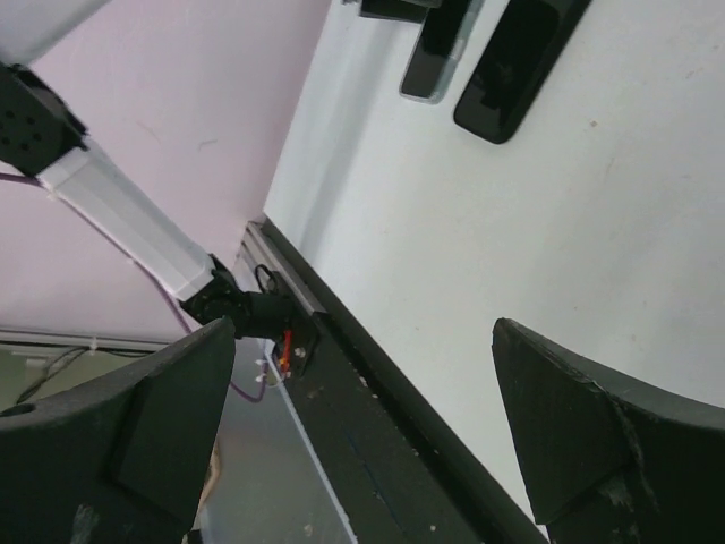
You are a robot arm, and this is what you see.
Along where the gripper points, the separation between its tips and the phone at (535, 28) is 0.277 m.
The arm's lateral step to align the jaws with the phone at (535, 28) is 0.130 m right.
